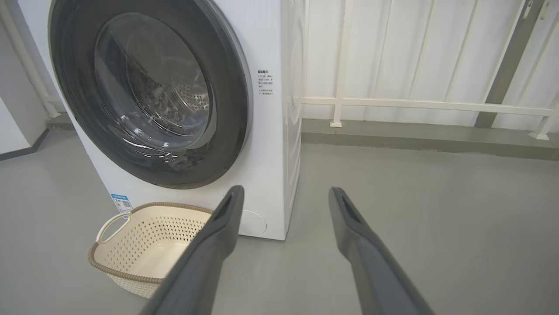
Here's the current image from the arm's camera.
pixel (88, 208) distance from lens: 79 cm.
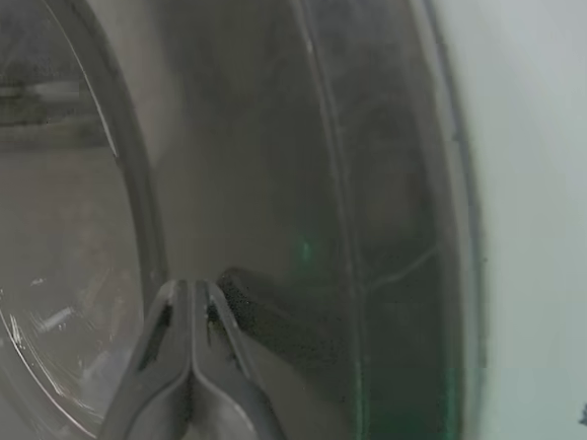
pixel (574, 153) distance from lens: 11 cm.
